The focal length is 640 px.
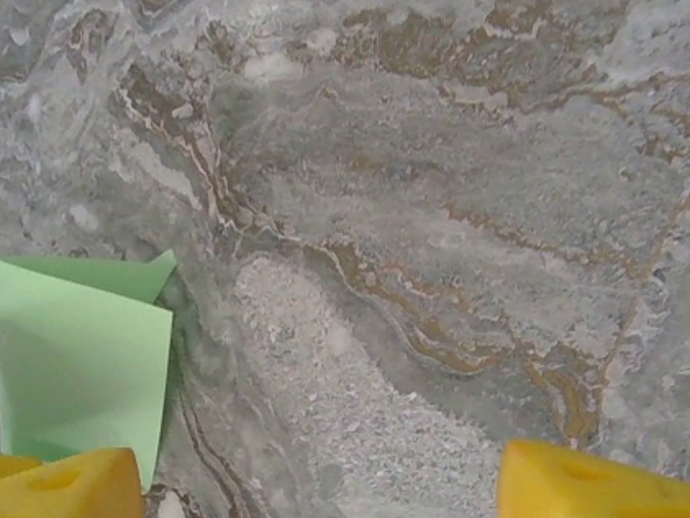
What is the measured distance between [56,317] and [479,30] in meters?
0.233

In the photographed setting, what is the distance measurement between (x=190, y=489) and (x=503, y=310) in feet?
0.571

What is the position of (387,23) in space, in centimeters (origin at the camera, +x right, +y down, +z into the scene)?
(1.8, -10.1, 27.0)

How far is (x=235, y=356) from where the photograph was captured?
0.298 meters

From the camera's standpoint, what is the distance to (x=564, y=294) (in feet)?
0.715

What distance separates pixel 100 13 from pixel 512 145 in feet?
0.971

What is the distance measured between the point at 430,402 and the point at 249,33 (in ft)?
0.657

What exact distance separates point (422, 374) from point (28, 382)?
0.208m

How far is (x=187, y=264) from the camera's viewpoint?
1.060ft

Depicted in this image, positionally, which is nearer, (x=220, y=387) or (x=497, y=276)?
(x=497, y=276)

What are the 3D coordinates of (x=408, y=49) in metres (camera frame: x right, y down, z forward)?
(0.026, -0.087, 0.263)

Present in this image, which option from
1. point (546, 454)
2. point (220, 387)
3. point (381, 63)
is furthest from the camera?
point (220, 387)

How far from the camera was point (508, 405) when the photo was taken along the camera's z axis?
22.4 cm

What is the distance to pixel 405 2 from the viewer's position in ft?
0.876

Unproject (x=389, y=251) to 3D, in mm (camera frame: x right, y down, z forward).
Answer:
(17, -3, 258)

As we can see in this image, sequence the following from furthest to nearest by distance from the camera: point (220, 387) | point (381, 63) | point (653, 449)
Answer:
point (220, 387), point (381, 63), point (653, 449)

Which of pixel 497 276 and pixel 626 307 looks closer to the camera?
pixel 626 307

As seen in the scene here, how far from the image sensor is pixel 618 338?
207 mm

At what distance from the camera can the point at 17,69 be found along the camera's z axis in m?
0.452

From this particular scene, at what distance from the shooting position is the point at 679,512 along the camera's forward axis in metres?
0.073

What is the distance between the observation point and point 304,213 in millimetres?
285

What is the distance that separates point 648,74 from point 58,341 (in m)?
0.279

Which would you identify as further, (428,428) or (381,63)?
(381,63)
